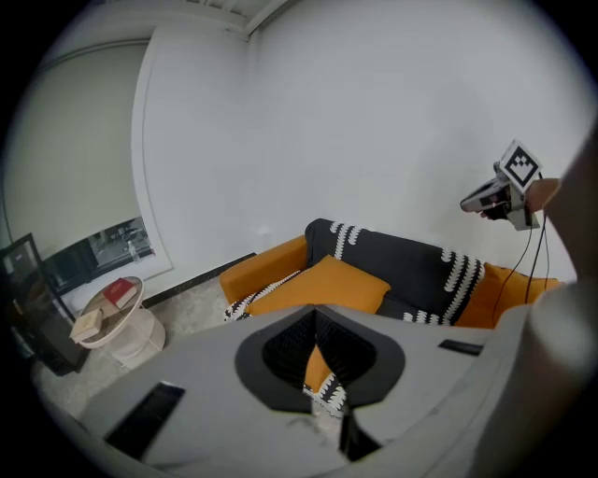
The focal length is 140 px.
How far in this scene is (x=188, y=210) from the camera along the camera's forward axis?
3.177 feet

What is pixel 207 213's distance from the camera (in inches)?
43.05

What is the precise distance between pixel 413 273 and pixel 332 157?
72.3cm

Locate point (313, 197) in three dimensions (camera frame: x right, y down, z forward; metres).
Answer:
(0.057, -0.248, 0.876)

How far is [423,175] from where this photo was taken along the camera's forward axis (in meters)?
0.471

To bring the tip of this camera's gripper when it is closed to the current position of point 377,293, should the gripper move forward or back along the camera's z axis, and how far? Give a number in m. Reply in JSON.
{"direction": "forward", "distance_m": 0.417}

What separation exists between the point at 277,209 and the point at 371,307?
37.57 inches

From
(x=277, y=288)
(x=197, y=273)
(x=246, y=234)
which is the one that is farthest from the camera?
(x=246, y=234)

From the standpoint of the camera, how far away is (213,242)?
1186 mm

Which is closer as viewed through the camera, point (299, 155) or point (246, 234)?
point (299, 155)

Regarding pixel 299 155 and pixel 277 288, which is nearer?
pixel 277 288

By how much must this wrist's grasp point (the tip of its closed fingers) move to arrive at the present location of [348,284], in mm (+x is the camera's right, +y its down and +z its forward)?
(180, 151, 454)

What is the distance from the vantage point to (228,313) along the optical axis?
0.548 m

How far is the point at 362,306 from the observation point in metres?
0.465

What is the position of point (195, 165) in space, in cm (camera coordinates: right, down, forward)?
(-89.8, -58.4, 91.7)

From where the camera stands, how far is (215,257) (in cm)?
122.6

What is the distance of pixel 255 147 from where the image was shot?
110.0 centimetres

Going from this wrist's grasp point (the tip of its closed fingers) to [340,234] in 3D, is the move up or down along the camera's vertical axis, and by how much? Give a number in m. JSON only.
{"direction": "up", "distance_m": 0.061}

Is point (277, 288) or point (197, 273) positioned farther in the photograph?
point (197, 273)

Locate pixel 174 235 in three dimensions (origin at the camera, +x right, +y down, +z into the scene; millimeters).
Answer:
(-1085, -4, 924)

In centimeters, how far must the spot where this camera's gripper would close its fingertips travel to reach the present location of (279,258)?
64.5

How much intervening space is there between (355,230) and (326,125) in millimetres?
617

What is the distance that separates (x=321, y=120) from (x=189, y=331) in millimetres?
1627

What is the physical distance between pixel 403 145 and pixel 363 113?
256mm

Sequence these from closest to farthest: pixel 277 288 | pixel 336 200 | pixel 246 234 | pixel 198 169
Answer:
pixel 277 288 < pixel 336 200 < pixel 198 169 < pixel 246 234

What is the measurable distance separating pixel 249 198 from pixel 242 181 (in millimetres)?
181

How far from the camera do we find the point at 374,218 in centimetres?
67.6
